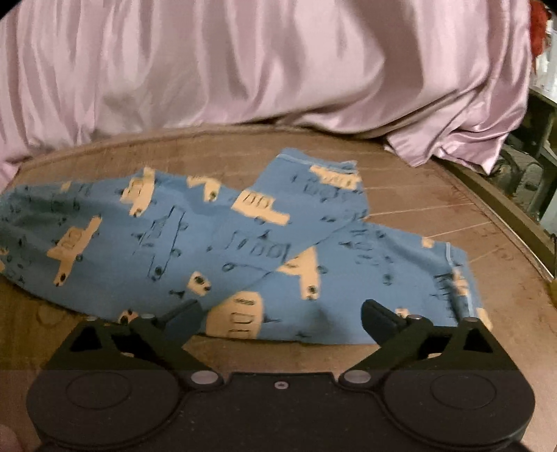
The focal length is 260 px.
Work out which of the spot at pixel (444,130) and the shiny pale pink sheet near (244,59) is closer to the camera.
shiny pale pink sheet near (244,59)
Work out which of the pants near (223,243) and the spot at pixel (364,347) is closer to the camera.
spot at pixel (364,347)
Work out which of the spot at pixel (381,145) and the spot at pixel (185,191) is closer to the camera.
spot at pixel (185,191)
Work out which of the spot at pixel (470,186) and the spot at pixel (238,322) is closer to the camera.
spot at pixel (238,322)
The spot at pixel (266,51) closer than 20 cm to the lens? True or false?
false
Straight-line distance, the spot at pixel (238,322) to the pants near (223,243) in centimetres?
8.5
